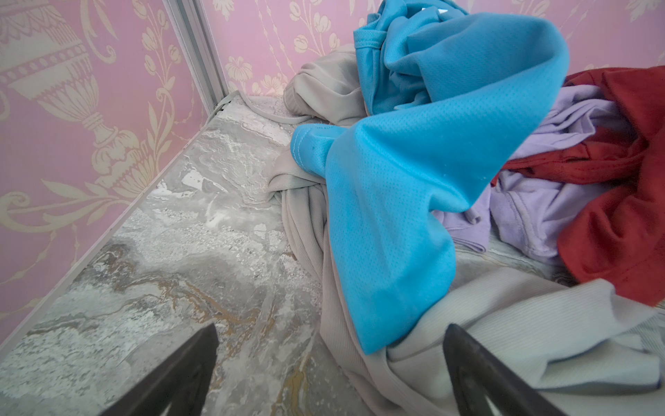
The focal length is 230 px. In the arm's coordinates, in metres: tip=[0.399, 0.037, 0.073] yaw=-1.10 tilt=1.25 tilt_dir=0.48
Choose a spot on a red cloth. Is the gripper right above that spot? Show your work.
Red cloth: pixel (592, 254)
Going straight down, the gripper lands at: (329, 376)
Gap right in the image: about 0.184 m
Gap up in the image: about 0.059 m
Image right, in the arm's axes = (cos(yaw), sin(yaw)) = (cos(-1.10), sin(-1.10)) = (0.454, -0.891)
Image up, in the arm's axes = (-sin(yaw), cos(yaw)) = (0.891, 0.454)
Move = gap right * image right + gap up * image up = 0.184 * (0.454, -0.891) + 0.059 * (0.891, 0.454) = (0.136, -0.137) m
New position = tip + move = (0.399, 0.037) + (0.136, -0.137) = (0.535, -0.100) m
Distance to move = sqrt(0.136^2 + (-0.137)^2) = 0.193 m
Lined up (within 0.02 m)? 0.193 >= 0.02, so no
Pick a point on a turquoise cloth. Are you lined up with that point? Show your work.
Turquoise cloth: pixel (462, 78)
Going straight down, the gripper lands at: (329, 376)
Gap right in the image: about 0.075 m
Gap up in the image: about 0.105 m
Image right, in the arm's axes = (cos(yaw), sin(yaw)) = (cos(-1.10), sin(-1.10)) = (0.454, -0.891)
Image up, in the arm's axes = (-sin(yaw), cos(yaw)) = (0.891, 0.454)
Move = gap right * image right + gap up * image up = 0.075 * (0.454, -0.891) + 0.105 * (0.891, 0.454) = (0.128, -0.019) m
New position = tip + move = (0.399, 0.037) + (0.128, -0.019) = (0.527, 0.018) m
Distance to move = sqrt(0.128^2 + (-0.019)^2) = 0.129 m
Lined up (within 0.02 m)? 0.129 >= 0.02, so no
